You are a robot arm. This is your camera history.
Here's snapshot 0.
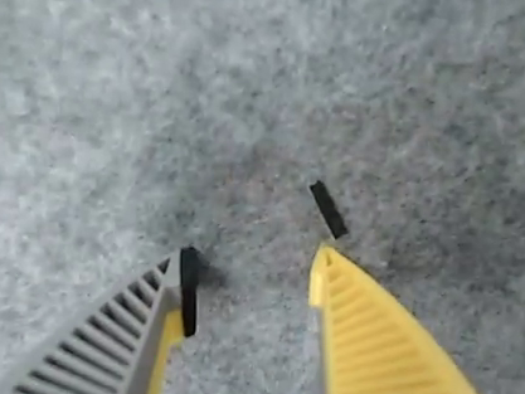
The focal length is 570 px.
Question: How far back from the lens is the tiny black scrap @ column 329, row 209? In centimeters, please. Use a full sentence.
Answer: The depth at the tiny black scrap @ column 329, row 209 is 11.3 centimeters.

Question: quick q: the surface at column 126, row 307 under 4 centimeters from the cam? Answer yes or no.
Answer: No.

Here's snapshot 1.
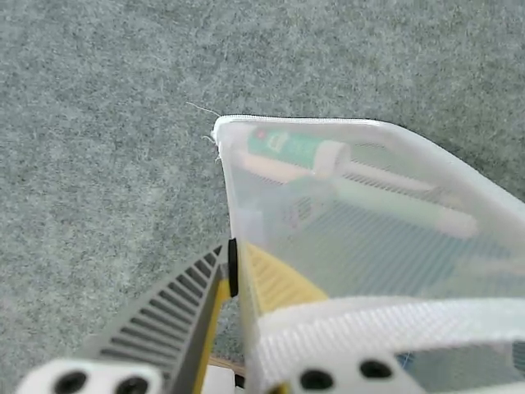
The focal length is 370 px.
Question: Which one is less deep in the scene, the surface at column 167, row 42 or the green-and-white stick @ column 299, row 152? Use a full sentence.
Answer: From the camera's viewpoint, the closer of the surface at column 167, row 42 and the green-and-white stick @ column 299, row 152 is the green-and-white stick @ column 299, row 152.

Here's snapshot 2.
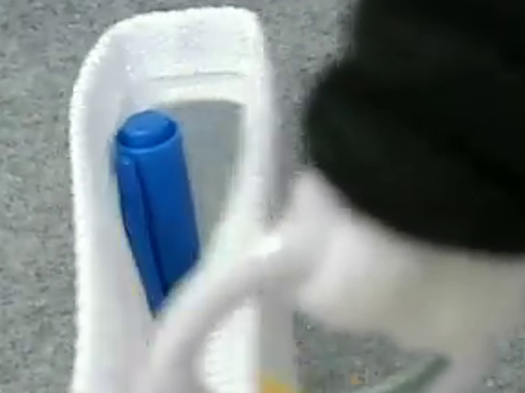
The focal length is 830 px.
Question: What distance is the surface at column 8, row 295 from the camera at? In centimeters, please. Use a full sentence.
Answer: Seen from the camera, the surface at column 8, row 295 lies at a depth of 32.1 centimeters.

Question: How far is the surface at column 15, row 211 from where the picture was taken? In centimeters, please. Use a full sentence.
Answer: From where the picture was taken, the surface at column 15, row 211 is about 34.5 centimeters away.

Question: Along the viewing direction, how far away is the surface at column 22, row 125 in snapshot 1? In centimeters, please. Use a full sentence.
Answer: The surface at column 22, row 125 in snapshot 1 appears at a camera distance of 23.8 centimeters.

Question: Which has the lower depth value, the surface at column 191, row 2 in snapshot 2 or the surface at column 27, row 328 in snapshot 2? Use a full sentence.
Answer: Looking at the surface at column 191, row 2 in snapshot 2 and the surface at column 27, row 328 in snapshot 2, the camera sits closer to the surface at column 27, row 328 in snapshot 2.

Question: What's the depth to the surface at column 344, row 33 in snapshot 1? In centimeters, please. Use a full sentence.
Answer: The surface at column 344, row 33 in snapshot 1 is at a depth of 25.6 centimeters.

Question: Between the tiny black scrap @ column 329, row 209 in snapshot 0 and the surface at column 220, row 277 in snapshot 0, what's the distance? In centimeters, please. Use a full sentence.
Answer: As the crow flies, the tiny black scrap @ column 329, row 209 in snapshot 0 to the surface at column 220, row 277 in snapshot 0 is 2.6 centimeters.

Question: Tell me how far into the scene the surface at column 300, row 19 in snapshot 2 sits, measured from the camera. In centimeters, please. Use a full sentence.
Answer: The depth at the surface at column 300, row 19 in snapshot 2 is 44.0 centimeters.

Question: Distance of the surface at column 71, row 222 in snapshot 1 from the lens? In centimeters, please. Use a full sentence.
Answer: The depth at the surface at column 71, row 222 in snapshot 1 is 24.6 centimeters.

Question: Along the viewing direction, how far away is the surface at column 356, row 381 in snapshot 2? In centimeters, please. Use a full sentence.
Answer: In camera coordinates, the surface at column 356, row 381 in snapshot 2 has a depth of 32.4 centimeters.

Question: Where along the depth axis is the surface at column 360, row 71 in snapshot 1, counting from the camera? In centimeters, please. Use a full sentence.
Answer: The distance from the camera to the surface at column 360, row 71 in snapshot 1 is 25.9 centimeters.

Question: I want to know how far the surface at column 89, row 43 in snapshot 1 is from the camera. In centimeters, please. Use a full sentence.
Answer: Measured from the camera, the surface at column 89, row 43 in snapshot 1 is 23.8 centimeters away.

